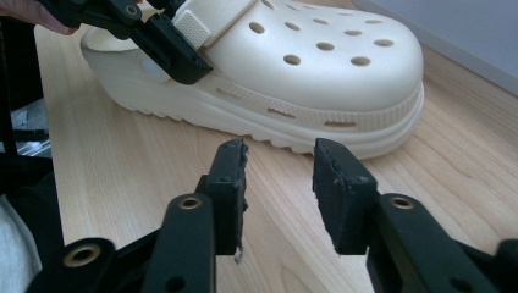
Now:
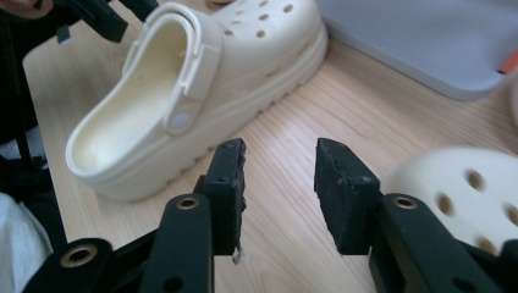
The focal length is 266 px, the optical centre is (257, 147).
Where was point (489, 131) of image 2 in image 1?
out of view
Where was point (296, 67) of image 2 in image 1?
hidden
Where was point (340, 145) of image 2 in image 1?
on the gripper
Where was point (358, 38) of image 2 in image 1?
[455, 44]
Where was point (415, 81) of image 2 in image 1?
out of view
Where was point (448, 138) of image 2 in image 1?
out of view
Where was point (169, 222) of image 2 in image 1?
on the gripper
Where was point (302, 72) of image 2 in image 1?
hidden
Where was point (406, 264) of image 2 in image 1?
on the gripper
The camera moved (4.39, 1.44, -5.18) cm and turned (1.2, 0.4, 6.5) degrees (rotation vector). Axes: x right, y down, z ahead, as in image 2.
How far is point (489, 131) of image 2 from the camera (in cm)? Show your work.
Same point in image 1: out of view, so can't triangulate
Depth by eye: about 19.8 cm
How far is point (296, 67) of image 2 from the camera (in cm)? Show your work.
Same point in image 1: hidden, so can't triangulate
Depth by eye: about 24.3 cm
